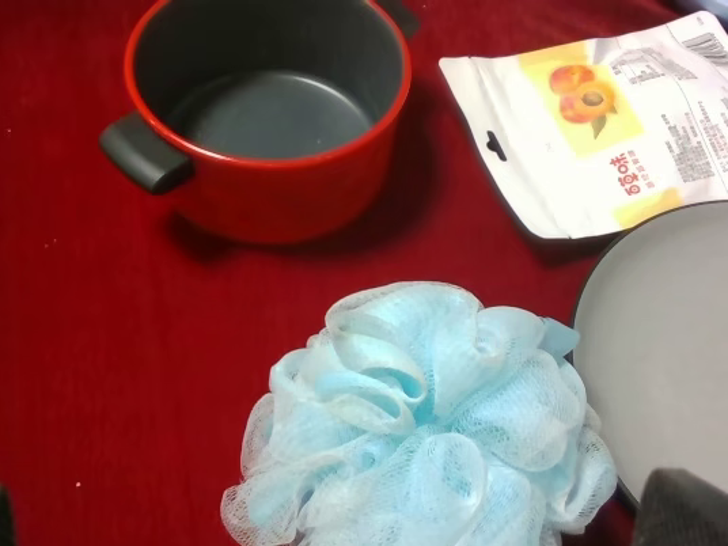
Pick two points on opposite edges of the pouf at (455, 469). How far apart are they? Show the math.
Real size ≈ 12.6 cm
Opposite edges: (258, 401), (593, 518)
Apparent size = sqrt((593 - 258)^2 + (518 - 401)^2) = 355 px
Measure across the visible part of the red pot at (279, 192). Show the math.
Real size ≈ 14.1 cm
Opposite edges: (114, 122), (398, 122)
Apparent size = 398 - 114 = 284 px
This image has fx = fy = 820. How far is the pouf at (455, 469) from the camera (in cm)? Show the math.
Depth = focal length * real size / apparent size = 820 * 12.6 / 355 = 29.1 cm
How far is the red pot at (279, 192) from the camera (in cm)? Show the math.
Depth = focal length * real size / apparent size = 820 * 14.1 / 284 = 40.7 cm
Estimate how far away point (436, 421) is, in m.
0.288
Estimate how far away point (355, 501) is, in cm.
27.8
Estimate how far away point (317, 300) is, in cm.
43.7
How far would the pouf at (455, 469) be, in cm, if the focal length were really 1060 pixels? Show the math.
Depth = focal length * real size / apparent size = 1060 * 12.6 / 355 = 37.6 cm
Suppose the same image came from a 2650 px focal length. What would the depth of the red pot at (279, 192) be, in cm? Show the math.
Depth = focal length * real size / apparent size = 2650 * 14.1 / 284 = 131.6 cm
